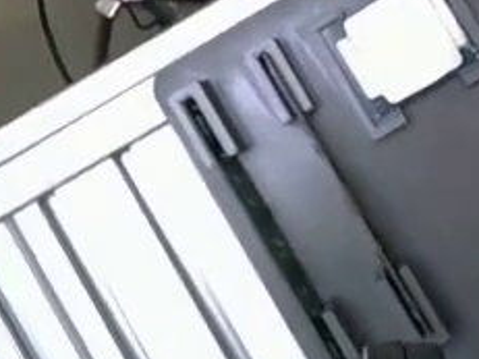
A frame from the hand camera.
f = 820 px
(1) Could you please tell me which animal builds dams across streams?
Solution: The beaver
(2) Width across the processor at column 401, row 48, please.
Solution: Around 4.5 centimeters
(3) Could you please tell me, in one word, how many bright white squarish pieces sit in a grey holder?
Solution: One
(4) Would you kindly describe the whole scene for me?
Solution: A grey plate with raised holders sits beside a bright white surface crossed by dark parallel grooves. Long thin strips run between pairs of holders on the plate, and a bright white squarish piece rests in a holder near the top right. A dark cable and some other items are visible in the top left background.
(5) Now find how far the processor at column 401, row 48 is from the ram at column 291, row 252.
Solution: Around 9.9 centimeters
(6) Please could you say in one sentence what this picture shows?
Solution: It shows a tilted close-up of a grey fixture holding thin strips and a shiny squarish part, next to a white grooved surface.
